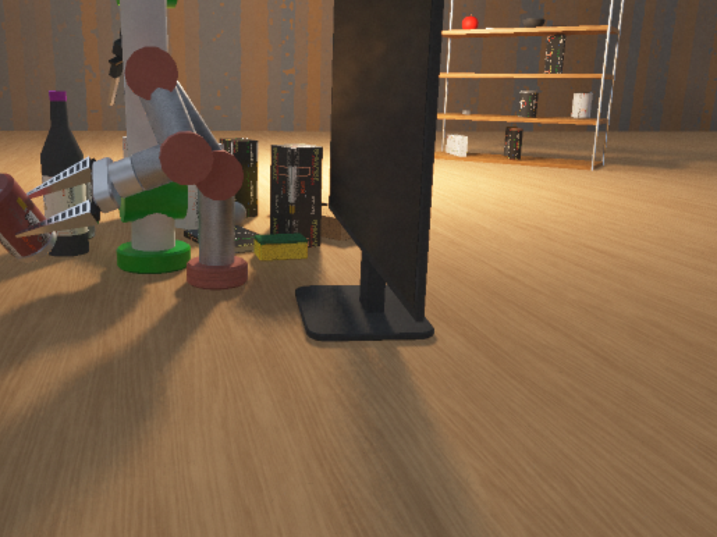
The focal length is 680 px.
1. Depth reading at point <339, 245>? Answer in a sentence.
Point <339, 245> sits 1.39 m from the camera.
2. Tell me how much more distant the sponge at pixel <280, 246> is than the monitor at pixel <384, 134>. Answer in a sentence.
The sponge at pixel <280, 246> sits deeper in the scene than the monitor at pixel <384, 134>, by 0.47 m.
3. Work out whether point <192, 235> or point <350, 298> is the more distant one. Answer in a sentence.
Between point <192, 235> and point <350, 298>, the object deeper in the scene is point <192, 235>.
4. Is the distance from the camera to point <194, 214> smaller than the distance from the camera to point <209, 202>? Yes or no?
No.
